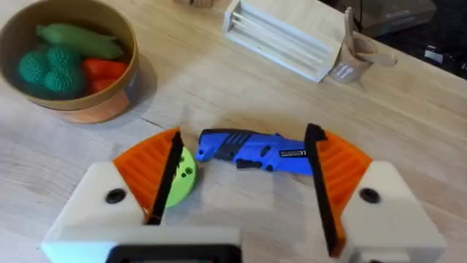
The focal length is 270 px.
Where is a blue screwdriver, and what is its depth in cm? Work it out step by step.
Location: (251, 152)
Opposite edges: (253, 167), (256, 132)
Size in pixels = √((256 − 253)² + (167 − 132)²) = 35 px
True size ≈ 4.9 cm
Distance from the camera = focal length × true size / size in pixels = 270 × 4.9 / 35 = 37.8 cm
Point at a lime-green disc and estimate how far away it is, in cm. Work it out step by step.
Location: (181, 179)
Opposite edges: (176, 204), (192, 154)
Size in pixels = √((192 − 176)² + (204 − 154)²) = 52 px
True size ≈ 6.6 cm
Distance from the camera = focal length × true size / size in pixels = 270 × 6.6 / 52 = 34.3 cm
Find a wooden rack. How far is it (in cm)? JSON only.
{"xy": [287, 36], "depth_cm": 43.7}
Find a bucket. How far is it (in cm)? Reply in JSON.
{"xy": [95, 109], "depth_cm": 30.9}
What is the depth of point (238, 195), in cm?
36.9
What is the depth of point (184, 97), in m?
0.41
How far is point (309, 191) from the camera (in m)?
0.39
